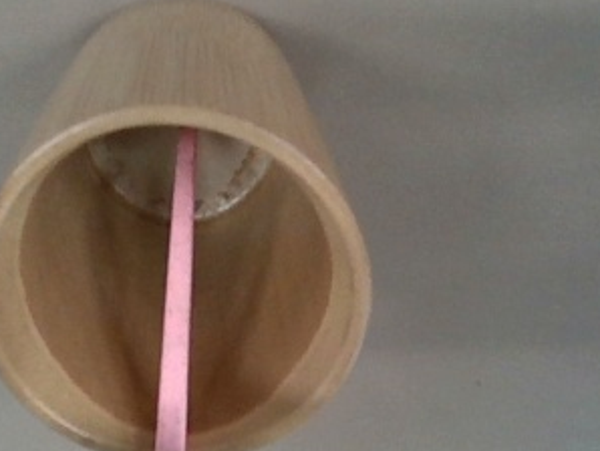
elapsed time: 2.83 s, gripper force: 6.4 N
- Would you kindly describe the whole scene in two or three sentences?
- A tan, wood-coloured cup is seen with its open mouth facing the camera, on the left side of the view. A thin, flat pink stick runs lengthwise across the opening, from near the cup's base to the bottom edge of the photo. The rest of the view is plain grey.
- Please report the distance between the lens and the spot at pixel (x=397, y=113).
- 276 mm
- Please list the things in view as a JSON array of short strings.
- ["tan wood-coloured cup", "thin pink stick", "grey surface"]
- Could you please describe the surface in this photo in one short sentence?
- It is a plain, smooth-looking grey surface.
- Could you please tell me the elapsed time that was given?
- 2.83 s
